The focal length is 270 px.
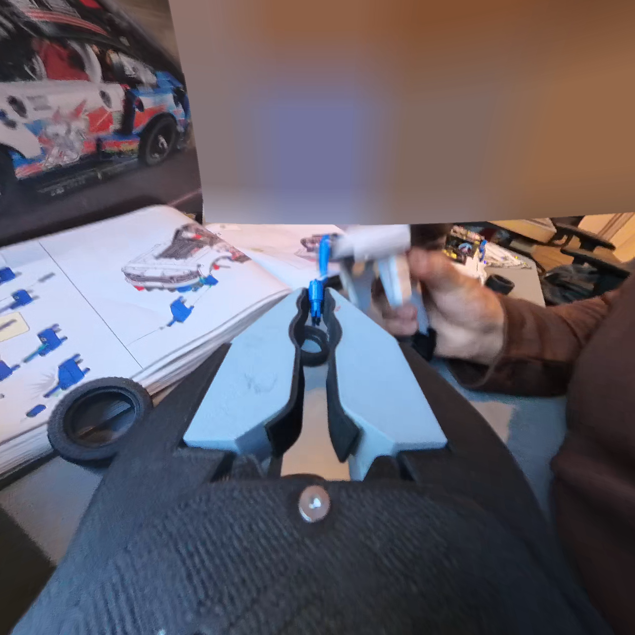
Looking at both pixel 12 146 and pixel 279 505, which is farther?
pixel 12 146

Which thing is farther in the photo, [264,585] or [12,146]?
[12,146]

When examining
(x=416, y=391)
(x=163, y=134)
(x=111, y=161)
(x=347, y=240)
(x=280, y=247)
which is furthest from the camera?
(x=280, y=247)

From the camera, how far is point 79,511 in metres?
0.128

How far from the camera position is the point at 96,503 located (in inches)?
2.09

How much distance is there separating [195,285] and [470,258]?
1.391ft

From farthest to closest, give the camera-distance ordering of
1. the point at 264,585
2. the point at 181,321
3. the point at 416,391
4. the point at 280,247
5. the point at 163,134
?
the point at 280,247 → the point at 163,134 → the point at 181,321 → the point at 416,391 → the point at 264,585

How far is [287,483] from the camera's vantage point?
0.174 feet

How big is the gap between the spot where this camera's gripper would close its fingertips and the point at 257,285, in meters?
0.111

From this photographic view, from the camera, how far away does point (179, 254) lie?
254 mm

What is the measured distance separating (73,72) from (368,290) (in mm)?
296

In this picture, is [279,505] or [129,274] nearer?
[279,505]

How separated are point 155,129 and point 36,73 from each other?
90 mm

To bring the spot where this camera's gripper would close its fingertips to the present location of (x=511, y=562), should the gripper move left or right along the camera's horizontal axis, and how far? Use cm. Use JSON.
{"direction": "right", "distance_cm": 3.2}

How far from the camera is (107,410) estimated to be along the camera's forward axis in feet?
0.514

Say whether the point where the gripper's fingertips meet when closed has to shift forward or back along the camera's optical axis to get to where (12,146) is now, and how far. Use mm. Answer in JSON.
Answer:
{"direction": "forward", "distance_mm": 58}

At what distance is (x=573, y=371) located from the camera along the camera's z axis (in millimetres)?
247

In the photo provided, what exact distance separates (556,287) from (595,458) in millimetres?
1191

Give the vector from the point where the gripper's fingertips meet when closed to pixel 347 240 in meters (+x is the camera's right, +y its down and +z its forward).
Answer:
(0.019, -0.032, 0.011)

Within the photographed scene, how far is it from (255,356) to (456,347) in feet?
0.761

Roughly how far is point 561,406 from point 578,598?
323 millimetres

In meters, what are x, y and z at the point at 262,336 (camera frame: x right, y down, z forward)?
(-0.020, 0.007, 0.098)

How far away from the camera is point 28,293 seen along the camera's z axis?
7.72 inches

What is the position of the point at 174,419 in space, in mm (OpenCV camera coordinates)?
(-37, 26, 69)

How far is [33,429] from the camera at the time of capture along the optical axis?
13.9cm

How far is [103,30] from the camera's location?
0.704 feet

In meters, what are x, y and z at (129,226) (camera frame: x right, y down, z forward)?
(-0.191, -0.092, 0.271)
